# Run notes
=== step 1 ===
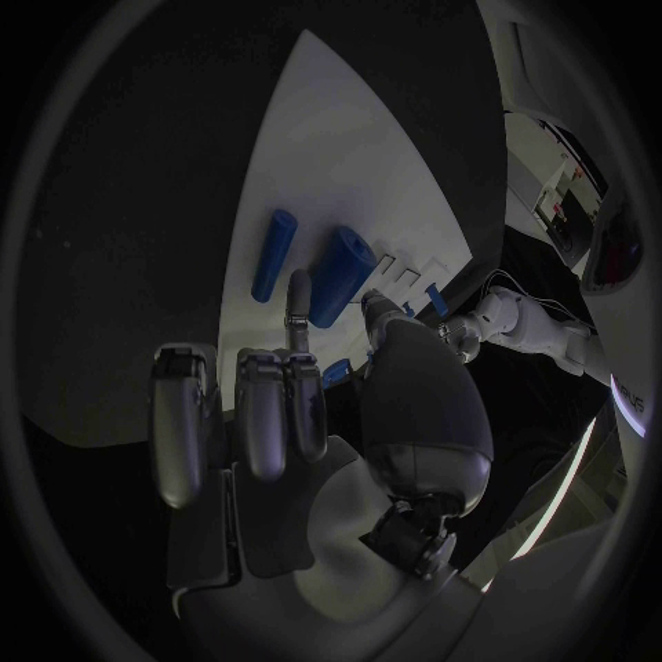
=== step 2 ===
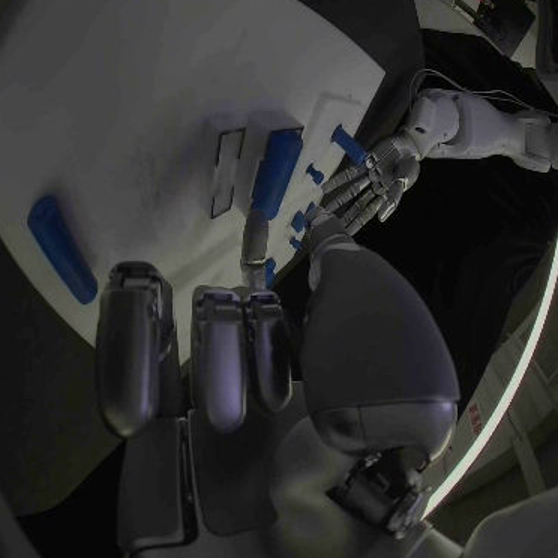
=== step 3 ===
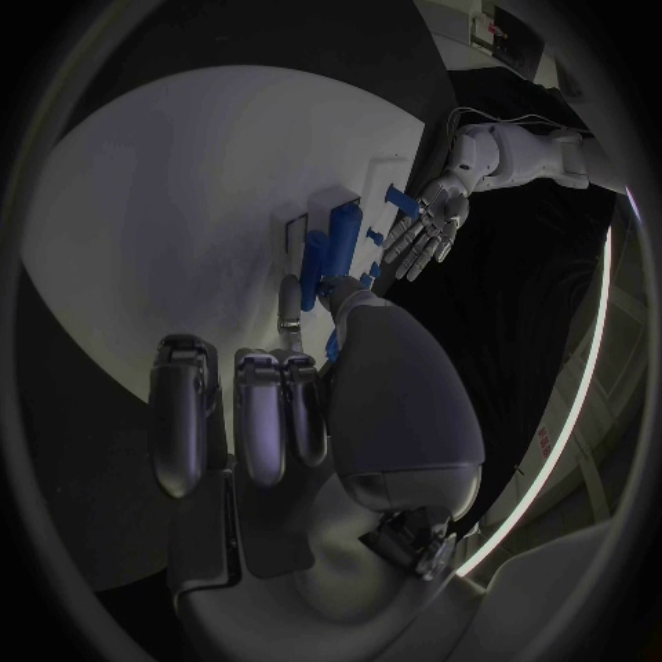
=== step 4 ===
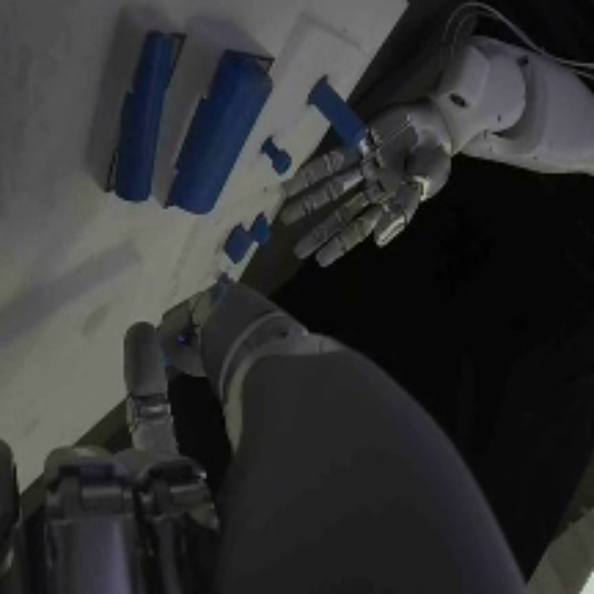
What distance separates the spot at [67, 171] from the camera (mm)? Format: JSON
{"value_mm": 143}
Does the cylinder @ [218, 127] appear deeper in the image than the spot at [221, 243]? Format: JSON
{"value": false}
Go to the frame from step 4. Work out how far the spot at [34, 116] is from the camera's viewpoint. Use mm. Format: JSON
{"value_mm": 110}
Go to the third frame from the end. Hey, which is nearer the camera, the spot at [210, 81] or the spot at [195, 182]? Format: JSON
{"value": "spot at [210, 81]"}
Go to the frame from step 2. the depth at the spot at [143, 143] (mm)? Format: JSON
{"value_mm": 77}
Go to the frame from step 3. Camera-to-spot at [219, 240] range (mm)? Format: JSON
{"value_mm": 91}
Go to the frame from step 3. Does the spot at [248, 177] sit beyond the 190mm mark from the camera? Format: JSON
{"value": false}
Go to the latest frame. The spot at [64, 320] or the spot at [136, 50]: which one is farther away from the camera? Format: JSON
{"value": "spot at [64, 320]"}
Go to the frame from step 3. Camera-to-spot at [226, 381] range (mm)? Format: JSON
{"value_mm": 158}
